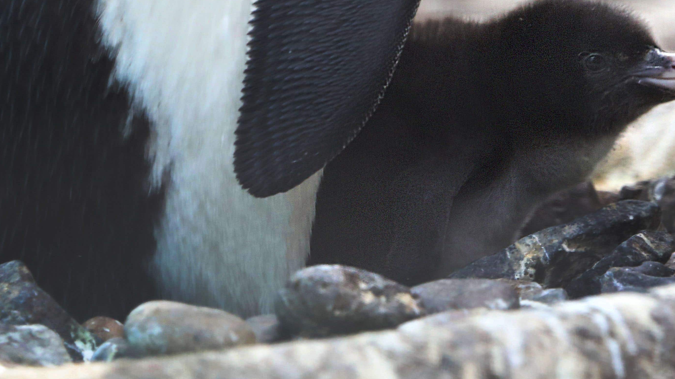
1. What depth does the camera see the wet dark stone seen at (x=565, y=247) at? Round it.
roughly 62cm
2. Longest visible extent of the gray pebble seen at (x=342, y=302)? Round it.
roughly 4cm
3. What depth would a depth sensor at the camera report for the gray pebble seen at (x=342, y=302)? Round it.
roughly 49cm
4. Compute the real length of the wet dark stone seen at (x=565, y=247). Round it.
roughly 8cm
